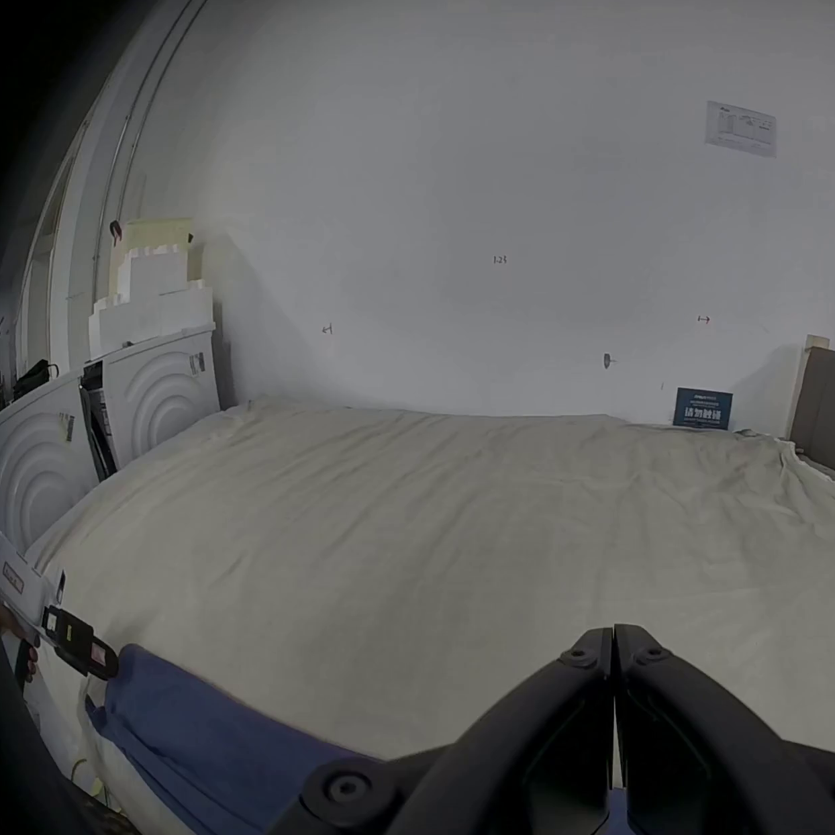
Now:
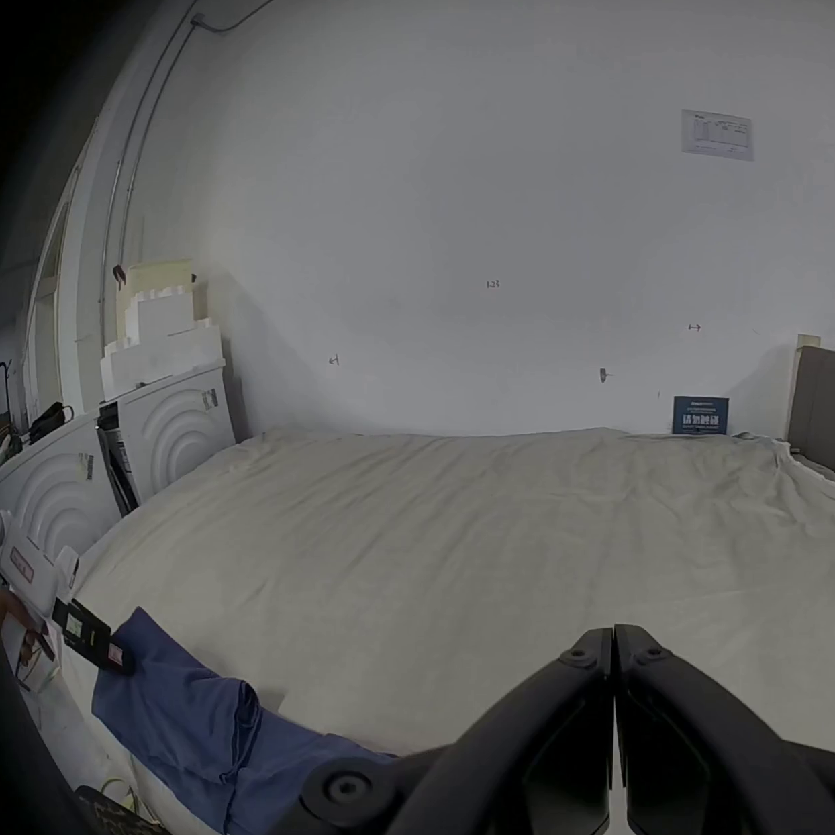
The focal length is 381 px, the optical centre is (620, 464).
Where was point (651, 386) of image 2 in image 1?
[654, 377]
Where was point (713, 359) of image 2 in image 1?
[720, 353]
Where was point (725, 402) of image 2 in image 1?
[728, 397]
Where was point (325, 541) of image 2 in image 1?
[309, 516]
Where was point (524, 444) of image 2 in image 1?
[522, 427]
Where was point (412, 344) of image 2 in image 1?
[411, 316]
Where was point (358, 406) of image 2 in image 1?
[349, 378]
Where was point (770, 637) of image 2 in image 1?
[786, 638]
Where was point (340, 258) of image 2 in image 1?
[343, 223]
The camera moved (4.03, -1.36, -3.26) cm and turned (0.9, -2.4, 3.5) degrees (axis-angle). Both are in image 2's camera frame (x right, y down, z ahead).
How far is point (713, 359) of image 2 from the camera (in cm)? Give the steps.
In image 1: (720, 353)
Lens distortion: small
Corrected for the turn = (720, 353) rotated by (-0.9, 2.4, -3.5) degrees = (730, 352)
Shift in x = 730 − 713 = 17 px
Pixels from centre = 730 − 620 = 110 px
Depth = (focal length × move right − pixels from centre × move ahead) ÷ shift = (381 × 4.03 − 110 × (-3.26)) ÷ 17 = (1535.43 − (-358.6)) ÷ 17 = 1894.03 ÷ 17 = 111.4 cm
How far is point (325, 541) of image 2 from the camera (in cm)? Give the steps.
In image 1: (309, 516)
Lens distortion: too large to triangulate
Estimated depth ≈ 54.2 cm
